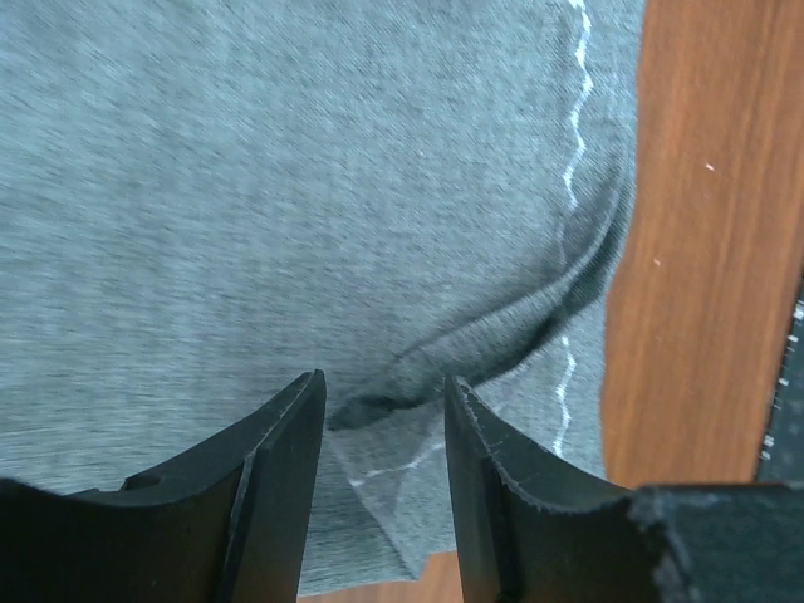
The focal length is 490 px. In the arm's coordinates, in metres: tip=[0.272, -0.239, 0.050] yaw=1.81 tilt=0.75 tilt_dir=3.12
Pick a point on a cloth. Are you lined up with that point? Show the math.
Cloth: at (258, 194)
Where the gripper would land if lowered straight down: (365, 360)
Error right in the image ≈ -0.036 m
Error up in the image ≈ 0.059 m
Image right, in the arm's axes = (cos(yaw), sin(yaw)) = (cos(1.81), sin(1.81)) = (-0.237, 0.972)
Image up, in the arm's axes = (-sin(yaw), cos(yaw)) = (-0.972, -0.237)
Move = error right × image right + error up × image up = -0.036 × (-0.237, 0.972) + 0.059 × (-0.972, -0.237) = (-0.049, -0.049) m
Target = tip + move = (0.272, -0.239) + (-0.049, -0.049) = (0.223, -0.288) m
Length of the move = √((-0.049)² + (-0.049)²) = 0.069 m
Lined up (within 0.02 m)? 0.069 ≥ 0.02, so no
